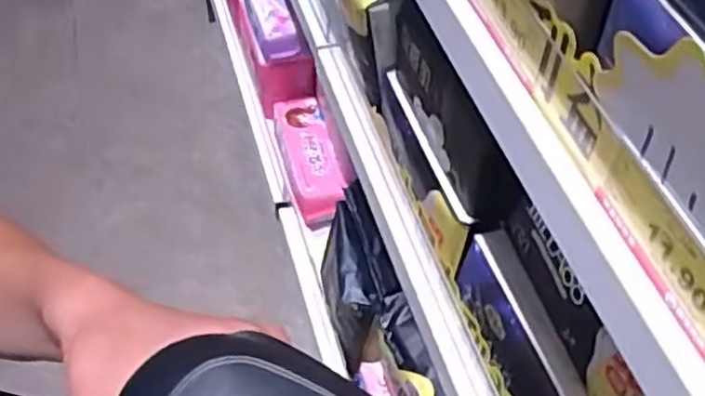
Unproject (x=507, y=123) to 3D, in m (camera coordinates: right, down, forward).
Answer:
(0.082, -0.040, 0.372)

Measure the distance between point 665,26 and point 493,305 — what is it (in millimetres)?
267

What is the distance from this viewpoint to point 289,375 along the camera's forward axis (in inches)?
8.37

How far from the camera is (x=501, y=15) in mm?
380

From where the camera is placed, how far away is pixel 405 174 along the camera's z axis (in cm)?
60.4

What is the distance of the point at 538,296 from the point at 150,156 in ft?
3.196

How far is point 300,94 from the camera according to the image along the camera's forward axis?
1083 millimetres

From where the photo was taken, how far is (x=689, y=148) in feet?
0.830

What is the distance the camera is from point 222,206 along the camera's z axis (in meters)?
1.211

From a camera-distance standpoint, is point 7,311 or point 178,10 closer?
point 7,311

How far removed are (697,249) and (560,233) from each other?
0.083 m

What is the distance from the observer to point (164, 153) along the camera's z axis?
1.285 meters

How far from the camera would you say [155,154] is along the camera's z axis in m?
1.287

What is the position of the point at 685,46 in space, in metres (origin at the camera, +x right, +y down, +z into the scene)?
(0.111, -0.050, 0.233)

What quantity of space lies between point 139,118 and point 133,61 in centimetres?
18.4

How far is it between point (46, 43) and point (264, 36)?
666mm

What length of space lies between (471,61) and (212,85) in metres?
1.029

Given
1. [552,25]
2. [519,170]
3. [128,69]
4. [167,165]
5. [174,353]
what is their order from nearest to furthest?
[174,353]
[552,25]
[519,170]
[167,165]
[128,69]

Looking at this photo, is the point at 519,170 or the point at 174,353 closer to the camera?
the point at 174,353

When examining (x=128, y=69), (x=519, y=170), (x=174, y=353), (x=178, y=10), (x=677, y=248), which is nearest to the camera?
(x=174, y=353)

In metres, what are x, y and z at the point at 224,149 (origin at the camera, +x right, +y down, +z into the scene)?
(-0.230, -0.088, 1.266)

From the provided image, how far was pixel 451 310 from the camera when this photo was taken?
0.553 m

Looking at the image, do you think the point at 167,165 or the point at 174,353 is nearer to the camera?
the point at 174,353
